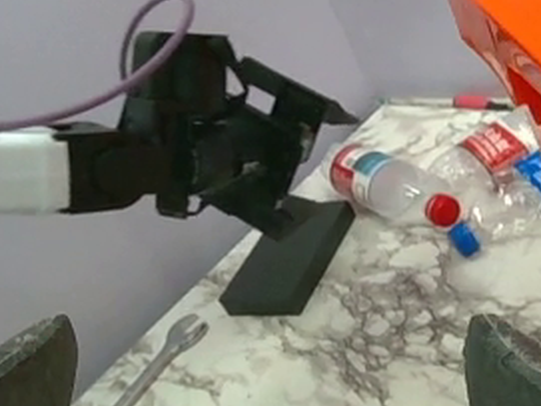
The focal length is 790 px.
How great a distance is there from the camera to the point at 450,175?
2.648 ft

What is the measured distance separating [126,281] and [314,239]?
0.24 meters

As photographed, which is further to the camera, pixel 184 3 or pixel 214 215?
pixel 214 215

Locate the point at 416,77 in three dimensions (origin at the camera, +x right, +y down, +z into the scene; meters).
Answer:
(0.200, -0.172, 1.074)

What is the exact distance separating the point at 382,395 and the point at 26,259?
0.44m

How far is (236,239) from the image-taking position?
104.3 centimetres

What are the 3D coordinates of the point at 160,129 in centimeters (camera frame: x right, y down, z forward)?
(-8.1, -5.4, 58.7)

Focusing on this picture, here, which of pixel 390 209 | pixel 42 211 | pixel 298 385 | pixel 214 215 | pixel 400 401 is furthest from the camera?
pixel 214 215

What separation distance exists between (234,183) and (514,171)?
293mm

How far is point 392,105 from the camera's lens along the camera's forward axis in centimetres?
112.1

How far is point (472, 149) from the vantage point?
0.81 meters

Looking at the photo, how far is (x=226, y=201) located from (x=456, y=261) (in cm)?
23.8

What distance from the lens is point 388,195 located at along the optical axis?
839 mm

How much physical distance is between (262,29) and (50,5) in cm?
28.2

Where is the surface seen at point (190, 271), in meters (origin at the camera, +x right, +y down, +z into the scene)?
(-0.101, 0.087, 1.004)

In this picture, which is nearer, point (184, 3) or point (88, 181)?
point (88, 181)

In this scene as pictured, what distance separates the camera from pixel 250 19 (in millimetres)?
1019

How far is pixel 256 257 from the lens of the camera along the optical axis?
2.952 ft

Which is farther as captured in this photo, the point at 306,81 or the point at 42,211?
the point at 306,81

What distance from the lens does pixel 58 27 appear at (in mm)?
875

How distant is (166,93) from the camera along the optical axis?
58.7cm

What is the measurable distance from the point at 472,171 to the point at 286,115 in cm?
23.0

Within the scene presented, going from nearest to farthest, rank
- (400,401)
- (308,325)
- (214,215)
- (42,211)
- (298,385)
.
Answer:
(42,211) < (400,401) < (298,385) < (308,325) < (214,215)
